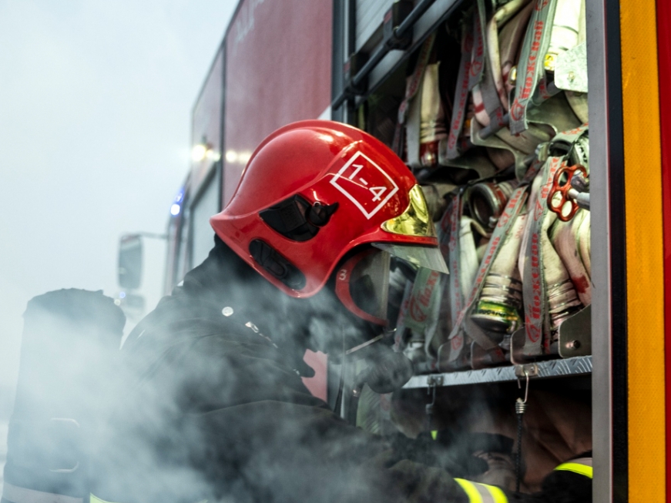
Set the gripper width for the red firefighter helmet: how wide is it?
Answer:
0.28 meters.
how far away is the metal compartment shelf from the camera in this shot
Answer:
1.34 meters.
